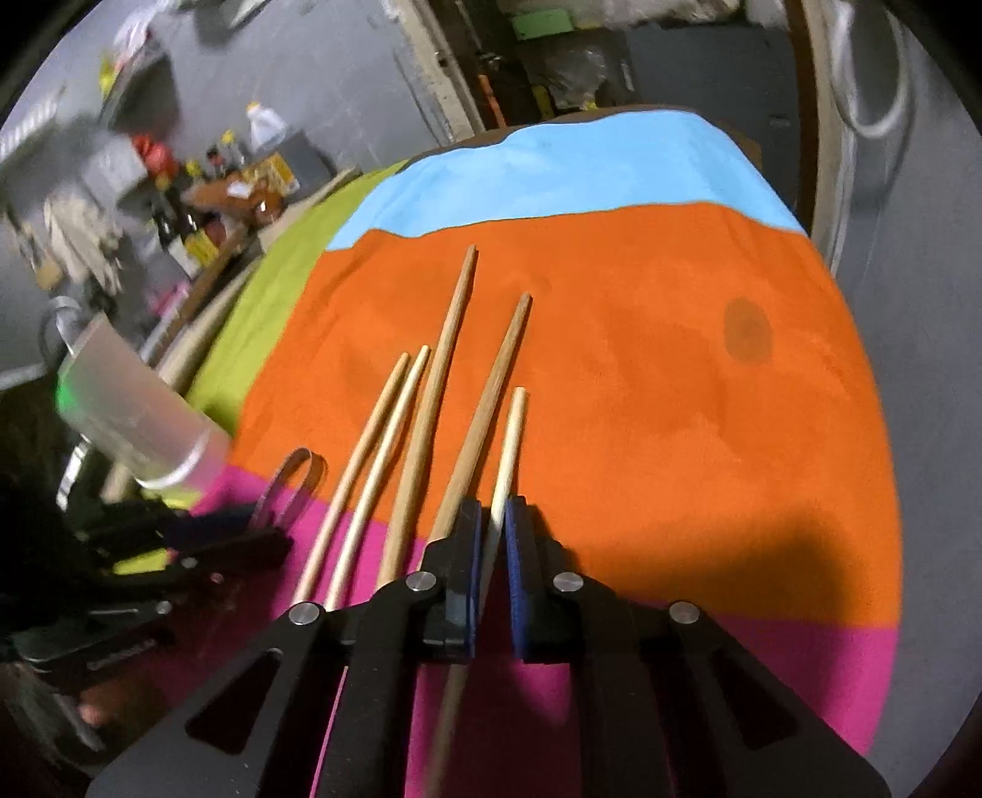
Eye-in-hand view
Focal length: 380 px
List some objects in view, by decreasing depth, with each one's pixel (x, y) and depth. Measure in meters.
- white plastic bottle: [267, 128]; 0.478 m
- brown looped strip: [262, 515]; 0.159 m

